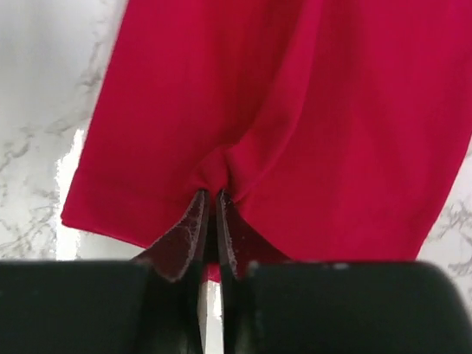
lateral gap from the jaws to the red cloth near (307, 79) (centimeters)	right by 4.7
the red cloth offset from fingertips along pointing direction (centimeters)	5.7
